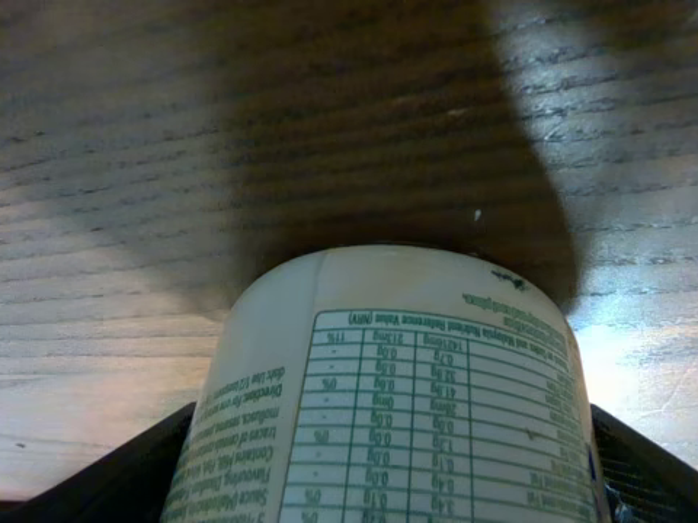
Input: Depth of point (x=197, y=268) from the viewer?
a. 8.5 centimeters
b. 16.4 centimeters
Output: a.
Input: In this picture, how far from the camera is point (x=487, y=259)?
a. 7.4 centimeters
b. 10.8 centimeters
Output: a.
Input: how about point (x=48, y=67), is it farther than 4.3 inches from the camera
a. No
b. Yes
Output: a.
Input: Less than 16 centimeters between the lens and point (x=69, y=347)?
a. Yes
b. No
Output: a.
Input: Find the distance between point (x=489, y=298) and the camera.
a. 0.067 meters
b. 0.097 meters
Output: a.
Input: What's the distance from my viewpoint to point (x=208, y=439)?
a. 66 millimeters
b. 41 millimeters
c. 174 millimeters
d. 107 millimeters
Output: a.
